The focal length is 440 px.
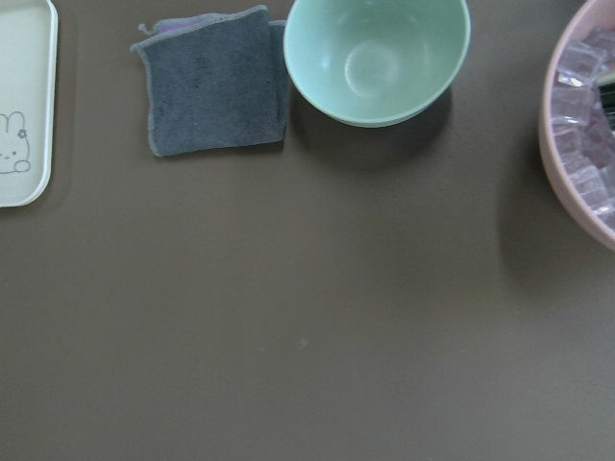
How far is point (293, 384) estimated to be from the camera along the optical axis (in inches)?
14.27

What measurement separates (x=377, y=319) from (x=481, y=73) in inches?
8.54

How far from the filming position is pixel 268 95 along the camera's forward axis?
389mm

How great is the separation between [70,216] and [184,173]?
0.401 feet

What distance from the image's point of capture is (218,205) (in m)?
0.394

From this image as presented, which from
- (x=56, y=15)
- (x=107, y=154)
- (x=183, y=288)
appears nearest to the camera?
(x=183, y=288)

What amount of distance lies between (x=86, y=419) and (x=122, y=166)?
0.758 ft

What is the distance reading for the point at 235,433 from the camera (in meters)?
0.367

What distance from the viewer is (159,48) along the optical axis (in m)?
0.416

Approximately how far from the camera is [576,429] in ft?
1.047

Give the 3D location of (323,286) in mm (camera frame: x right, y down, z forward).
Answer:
(12, 48, 367)

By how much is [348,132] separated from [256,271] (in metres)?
0.143

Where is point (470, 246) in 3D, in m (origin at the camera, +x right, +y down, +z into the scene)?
(0.127, 0.014, 0.348)

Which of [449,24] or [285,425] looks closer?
[449,24]

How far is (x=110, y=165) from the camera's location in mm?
421

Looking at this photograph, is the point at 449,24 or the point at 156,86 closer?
the point at 449,24

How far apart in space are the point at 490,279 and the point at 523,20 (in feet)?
0.693

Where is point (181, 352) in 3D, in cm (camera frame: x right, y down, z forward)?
(-11.0, 10.7, 38.5)

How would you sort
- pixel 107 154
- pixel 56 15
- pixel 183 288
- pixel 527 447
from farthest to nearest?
pixel 56 15
pixel 107 154
pixel 183 288
pixel 527 447

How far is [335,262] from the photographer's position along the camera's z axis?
0.367 metres

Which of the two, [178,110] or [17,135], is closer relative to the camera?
[178,110]

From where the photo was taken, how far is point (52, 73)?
17.42 inches
